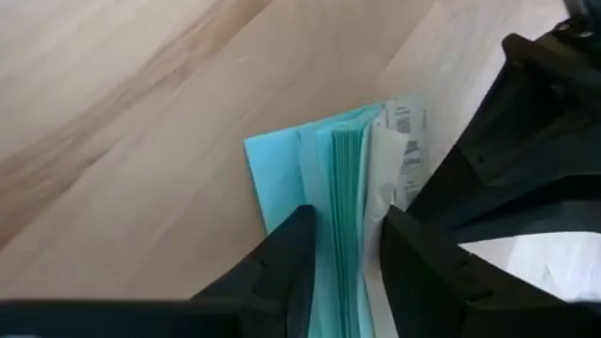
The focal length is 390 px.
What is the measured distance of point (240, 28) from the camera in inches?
4.19

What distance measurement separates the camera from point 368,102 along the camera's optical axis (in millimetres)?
140

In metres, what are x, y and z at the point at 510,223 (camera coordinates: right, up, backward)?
(0.074, -0.019, -0.134)

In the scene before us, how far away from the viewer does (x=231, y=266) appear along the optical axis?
0.352 ft

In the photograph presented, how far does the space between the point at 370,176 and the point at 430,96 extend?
7.5 centimetres

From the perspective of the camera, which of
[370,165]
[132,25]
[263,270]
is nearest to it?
[263,270]

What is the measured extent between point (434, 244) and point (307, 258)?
0.026m

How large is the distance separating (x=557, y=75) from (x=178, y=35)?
0.107 m

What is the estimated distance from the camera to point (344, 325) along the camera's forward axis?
12.0 cm

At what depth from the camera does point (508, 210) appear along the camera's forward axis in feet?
0.435

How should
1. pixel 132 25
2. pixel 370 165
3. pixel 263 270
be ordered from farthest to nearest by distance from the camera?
pixel 370 165
pixel 132 25
pixel 263 270

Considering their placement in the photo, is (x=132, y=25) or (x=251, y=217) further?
(x=251, y=217)

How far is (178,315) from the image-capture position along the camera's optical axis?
1.40 inches

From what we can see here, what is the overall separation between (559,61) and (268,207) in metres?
0.097

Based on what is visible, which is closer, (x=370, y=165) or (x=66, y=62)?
(x=66, y=62)

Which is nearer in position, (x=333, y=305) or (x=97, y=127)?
(x=97, y=127)

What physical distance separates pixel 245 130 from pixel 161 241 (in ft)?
0.120

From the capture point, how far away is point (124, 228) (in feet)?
0.294

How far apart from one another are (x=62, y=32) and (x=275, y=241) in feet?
0.205

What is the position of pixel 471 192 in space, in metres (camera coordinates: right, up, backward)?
(0.059, -0.008, -0.133)

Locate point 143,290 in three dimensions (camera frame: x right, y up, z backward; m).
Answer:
(-0.037, -0.029, -0.093)

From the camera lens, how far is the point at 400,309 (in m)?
0.087

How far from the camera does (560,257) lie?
27.3 cm
